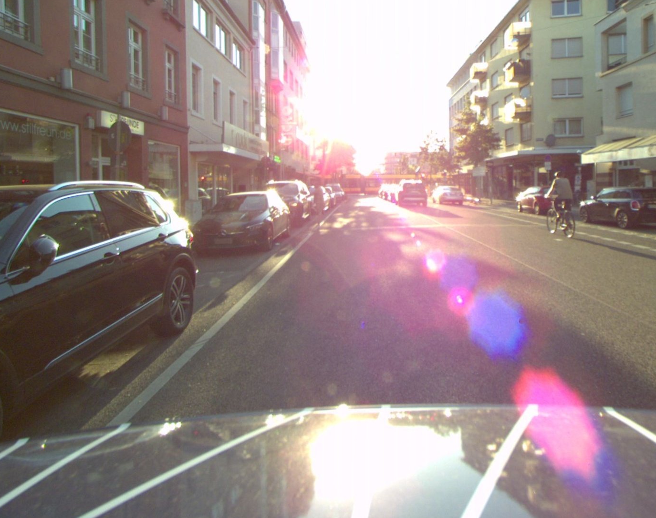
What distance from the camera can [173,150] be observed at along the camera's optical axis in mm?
16879

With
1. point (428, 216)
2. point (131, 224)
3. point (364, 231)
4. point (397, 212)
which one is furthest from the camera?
point (397, 212)

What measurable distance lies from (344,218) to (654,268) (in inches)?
558

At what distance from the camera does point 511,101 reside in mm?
35467

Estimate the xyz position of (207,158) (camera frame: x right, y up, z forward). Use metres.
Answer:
(-4.64, 4.00, 17.48)

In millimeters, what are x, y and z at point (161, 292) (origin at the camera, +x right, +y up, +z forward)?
(-1629, -293, 4754)

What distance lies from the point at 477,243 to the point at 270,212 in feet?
18.0

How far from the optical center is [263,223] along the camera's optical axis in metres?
10.7

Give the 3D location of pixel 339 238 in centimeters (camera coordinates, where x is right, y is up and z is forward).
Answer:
(44, 66, 1344)

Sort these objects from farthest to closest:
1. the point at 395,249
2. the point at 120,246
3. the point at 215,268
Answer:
the point at 395,249 > the point at 215,268 > the point at 120,246

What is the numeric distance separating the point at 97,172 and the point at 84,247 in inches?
391

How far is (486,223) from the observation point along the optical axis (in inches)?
645

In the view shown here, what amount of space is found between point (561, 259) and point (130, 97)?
1218 cm

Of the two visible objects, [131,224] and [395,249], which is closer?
[131,224]

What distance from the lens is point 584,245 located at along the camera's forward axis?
10.5 metres

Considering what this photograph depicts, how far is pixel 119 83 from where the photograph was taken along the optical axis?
12021 millimetres

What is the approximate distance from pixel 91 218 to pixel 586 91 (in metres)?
34.9

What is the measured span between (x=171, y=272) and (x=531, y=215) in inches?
778

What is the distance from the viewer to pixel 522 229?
14.2 metres

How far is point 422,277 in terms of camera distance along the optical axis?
7551 millimetres

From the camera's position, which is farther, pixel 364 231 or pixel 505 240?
pixel 364 231

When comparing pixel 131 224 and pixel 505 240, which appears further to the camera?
pixel 505 240

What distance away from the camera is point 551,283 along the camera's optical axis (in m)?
6.66
